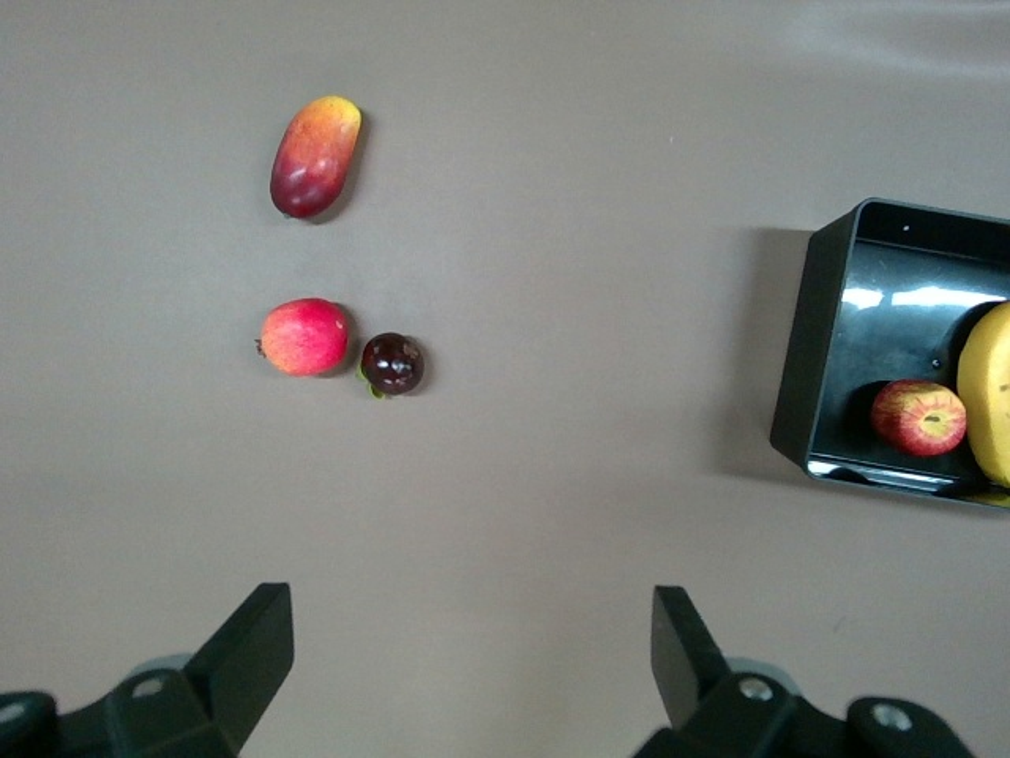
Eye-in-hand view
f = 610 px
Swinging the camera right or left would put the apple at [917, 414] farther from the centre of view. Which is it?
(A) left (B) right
A
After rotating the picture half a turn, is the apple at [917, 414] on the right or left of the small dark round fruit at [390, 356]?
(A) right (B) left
B
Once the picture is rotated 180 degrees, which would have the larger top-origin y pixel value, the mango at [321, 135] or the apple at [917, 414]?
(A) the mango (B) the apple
A
